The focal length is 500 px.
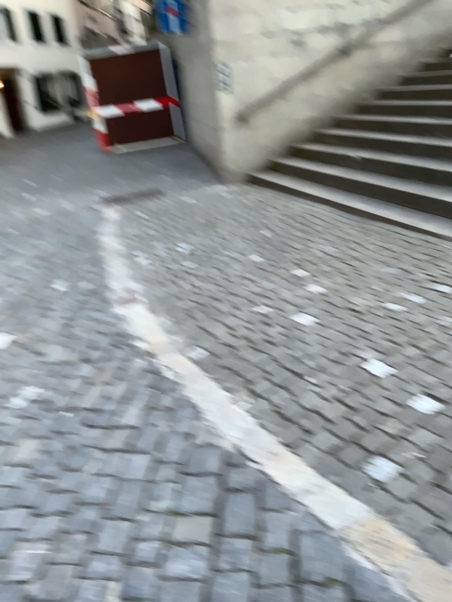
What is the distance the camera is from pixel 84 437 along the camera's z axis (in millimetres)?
2236

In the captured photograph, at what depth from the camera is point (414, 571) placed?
147 cm

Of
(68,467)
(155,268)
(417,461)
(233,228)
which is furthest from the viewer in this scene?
(233,228)

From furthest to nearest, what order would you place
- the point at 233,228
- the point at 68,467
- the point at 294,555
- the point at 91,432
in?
the point at 233,228 > the point at 91,432 > the point at 68,467 > the point at 294,555

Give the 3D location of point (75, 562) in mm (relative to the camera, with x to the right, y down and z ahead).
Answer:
(-480, 859, 1618)

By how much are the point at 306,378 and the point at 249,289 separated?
1.24 metres

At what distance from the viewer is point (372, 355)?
8.28 feet

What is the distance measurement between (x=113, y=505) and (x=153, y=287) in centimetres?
219

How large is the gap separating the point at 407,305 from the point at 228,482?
1716mm

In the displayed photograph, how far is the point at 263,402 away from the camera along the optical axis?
7.60 ft

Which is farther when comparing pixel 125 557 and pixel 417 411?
pixel 417 411

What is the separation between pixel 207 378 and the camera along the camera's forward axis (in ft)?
8.40

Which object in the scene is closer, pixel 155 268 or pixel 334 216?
pixel 155 268

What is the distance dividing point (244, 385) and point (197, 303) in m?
1.13

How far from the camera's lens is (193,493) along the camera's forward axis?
185 cm

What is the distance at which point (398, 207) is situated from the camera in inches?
193

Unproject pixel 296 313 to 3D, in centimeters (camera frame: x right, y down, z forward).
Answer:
(44, 11, 307)

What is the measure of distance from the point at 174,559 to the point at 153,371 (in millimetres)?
1245

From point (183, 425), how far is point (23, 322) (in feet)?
6.12

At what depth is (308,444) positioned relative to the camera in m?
1.99

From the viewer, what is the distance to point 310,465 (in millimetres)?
1861

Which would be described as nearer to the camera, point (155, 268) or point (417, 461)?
point (417, 461)

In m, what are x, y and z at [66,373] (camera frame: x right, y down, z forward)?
(-0.89, 0.45, 2.83)
